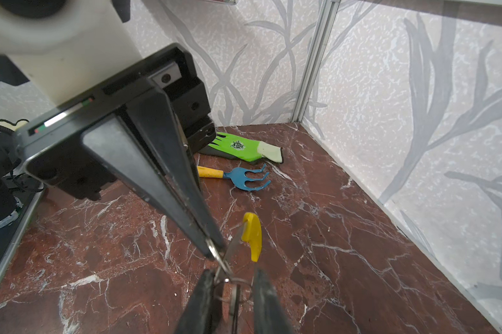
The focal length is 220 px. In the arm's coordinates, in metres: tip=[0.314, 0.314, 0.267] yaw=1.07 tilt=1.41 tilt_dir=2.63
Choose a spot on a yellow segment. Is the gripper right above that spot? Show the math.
Yellow segment: at (252, 221)
Spot straight below the gripper: below the picture
Offset right in the picture ≈ 0.020 m
Offset up in the picture ≈ 0.050 m
Picture right, in the arm's axes = (cos(yaw), sin(yaw)) = (cos(1.07), sin(1.07)) = (0.480, 0.877)
Picture up, in the arm's axes = (-sin(yaw), cos(yaw)) = (-0.877, 0.480)
Move = offset right × picture right + offset up × picture up = 0.020 × (0.480, 0.877) + 0.050 × (-0.877, 0.480) = (-0.034, 0.042) m
Target = tip + move = (0.314, 0.314) + (-0.034, 0.042) = (0.280, 0.356) m
Length of the move = √((-0.034)² + 0.042²) = 0.054 m
Lined up (within 0.02 m)? 0.054 ≥ 0.02, so no
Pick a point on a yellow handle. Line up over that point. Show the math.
Yellow handle: at (207, 170)
Spot straight below the gripper: below the picture
Offset right in the picture ≈ -0.024 m
Offset up in the picture ≈ 0.345 m
Picture right, in the arm's axes = (cos(yaw), sin(yaw)) = (cos(1.07), sin(1.07)) = (0.480, 0.877)
Picture up, in the arm's axes = (-sin(yaw), cos(yaw)) = (-0.877, 0.480)
Move = offset right × picture right + offset up × picture up = -0.024 × (0.480, 0.877) + 0.345 × (-0.877, 0.480) = (-0.314, 0.145) m
Target = tip + move = (0.314, 0.314) + (-0.314, 0.145) = (0.000, 0.459) m
Length of the move = √((-0.314)² + 0.145²) = 0.346 m
Already lined up (within 0.02 m)? 0.346 ≥ 0.02, so no
